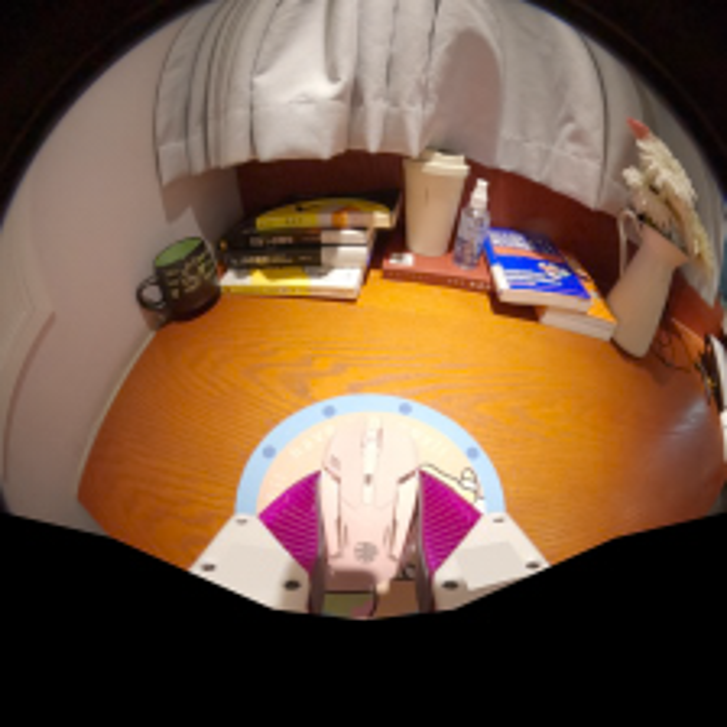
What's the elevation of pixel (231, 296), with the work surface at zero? 0mm
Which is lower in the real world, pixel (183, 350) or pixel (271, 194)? pixel (183, 350)
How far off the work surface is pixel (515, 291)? 45mm
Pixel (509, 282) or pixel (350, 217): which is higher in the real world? pixel (350, 217)
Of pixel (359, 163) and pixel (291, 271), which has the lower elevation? pixel (291, 271)
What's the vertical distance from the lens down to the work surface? 228mm
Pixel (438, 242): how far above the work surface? 50mm
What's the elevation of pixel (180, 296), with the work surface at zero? 46mm
